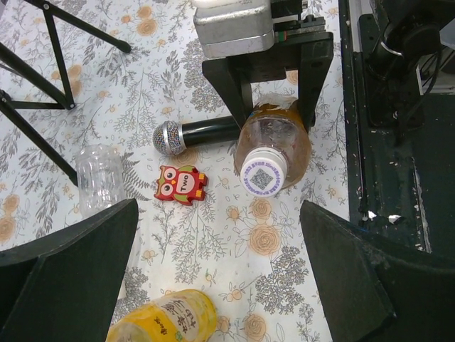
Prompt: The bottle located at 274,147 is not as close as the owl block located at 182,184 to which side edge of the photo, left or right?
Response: left

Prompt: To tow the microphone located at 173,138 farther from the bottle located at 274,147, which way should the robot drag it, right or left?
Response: left

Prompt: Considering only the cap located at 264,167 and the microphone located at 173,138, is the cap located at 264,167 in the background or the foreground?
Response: the foreground

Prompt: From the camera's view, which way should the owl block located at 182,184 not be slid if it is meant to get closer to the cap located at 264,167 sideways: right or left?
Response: left

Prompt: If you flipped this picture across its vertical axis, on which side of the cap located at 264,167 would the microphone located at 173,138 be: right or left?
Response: right

